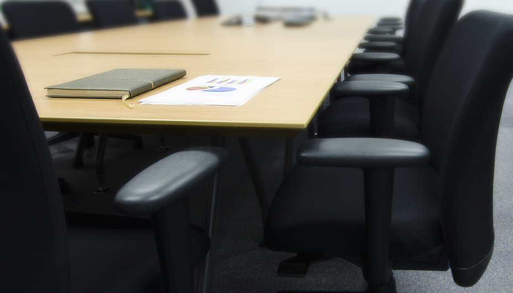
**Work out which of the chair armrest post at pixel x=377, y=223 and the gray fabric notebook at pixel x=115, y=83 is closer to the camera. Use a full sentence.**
Looking at the chair armrest post at pixel x=377, y=223 and the gray fabric notebook at pixel x=115, y=83, the camera sits closer to the chair armrest post.

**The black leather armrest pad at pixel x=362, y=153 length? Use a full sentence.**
The overall length of the black leather armrest pad at pixel x=362, y=153 works out to 229 millimetres.

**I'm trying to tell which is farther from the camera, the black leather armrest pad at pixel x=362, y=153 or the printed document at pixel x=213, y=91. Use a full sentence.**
Of the black leather armrest pad at pixel x=362, y=153 and the printed document at pixel x=213, y=91, the more distant from the viewpoint is the printed document.

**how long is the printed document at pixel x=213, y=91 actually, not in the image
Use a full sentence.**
From one end to the other, the printed document at pixel x=213, y=91 is roughly 321 millimetres.

